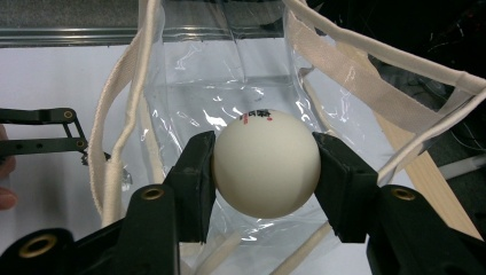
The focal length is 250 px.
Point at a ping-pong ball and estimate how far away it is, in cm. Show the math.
Location: (265, 157)
Edge pixels: (266, 110), (266, 218)
Size in pixels = 218 - 110 = 108 px
Real size ≈ 3.8 cm
Depth = focal length * real size / size in pixels = 250 * 3.8 / 108 = 8.8 cm
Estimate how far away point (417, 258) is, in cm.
4.8
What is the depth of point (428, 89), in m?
1.518
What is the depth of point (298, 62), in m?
0.328
